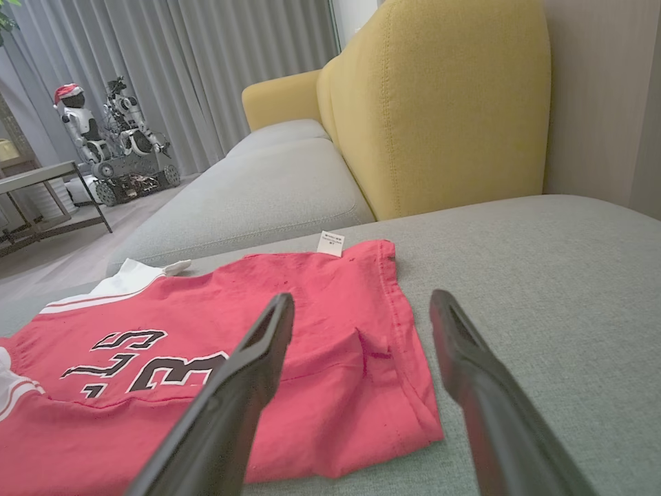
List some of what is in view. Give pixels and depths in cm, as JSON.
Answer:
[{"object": "jersey", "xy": [191, 358], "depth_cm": 26.9}, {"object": "yellow cushion", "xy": [438, 103], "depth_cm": 54.3}]

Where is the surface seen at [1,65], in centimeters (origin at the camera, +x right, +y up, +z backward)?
(-289.3, 160.5, -316.2)

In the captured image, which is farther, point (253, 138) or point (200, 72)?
point (200, 72)

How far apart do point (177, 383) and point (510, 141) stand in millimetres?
598

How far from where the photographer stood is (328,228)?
2.213 ft

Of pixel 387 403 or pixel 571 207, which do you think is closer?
pixel 387 403

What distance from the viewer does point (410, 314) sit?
26.0cm

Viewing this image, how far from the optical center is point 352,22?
2.438 meters

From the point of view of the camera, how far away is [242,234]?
0.677 m

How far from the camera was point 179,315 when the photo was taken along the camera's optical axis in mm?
319

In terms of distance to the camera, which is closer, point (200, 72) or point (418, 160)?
point (418, 160)

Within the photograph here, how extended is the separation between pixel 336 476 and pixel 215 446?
0.140 m

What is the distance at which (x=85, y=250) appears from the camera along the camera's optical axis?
2.022 metres

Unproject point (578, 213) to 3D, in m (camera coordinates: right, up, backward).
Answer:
(0.299, 0.042, -0.389)

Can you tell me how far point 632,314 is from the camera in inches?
8.66

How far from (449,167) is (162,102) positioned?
3.713 metres

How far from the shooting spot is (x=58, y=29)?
10.753 feet

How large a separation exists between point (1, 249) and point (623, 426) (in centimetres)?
336.9
